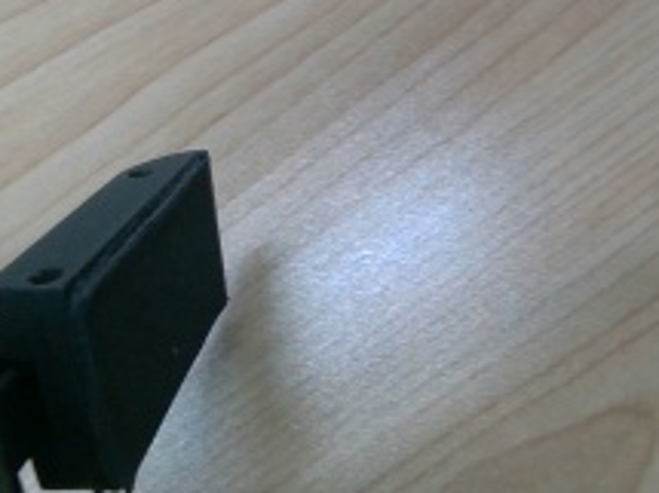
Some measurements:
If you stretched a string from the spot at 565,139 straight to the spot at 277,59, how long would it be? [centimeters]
5.6 centimeters
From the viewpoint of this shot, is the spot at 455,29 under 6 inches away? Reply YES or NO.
YES
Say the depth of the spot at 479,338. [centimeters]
10.5 centimeters
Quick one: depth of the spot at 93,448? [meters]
0.073 meters
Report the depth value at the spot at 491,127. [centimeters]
11.7 centimeters
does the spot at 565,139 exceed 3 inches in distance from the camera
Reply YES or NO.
YES
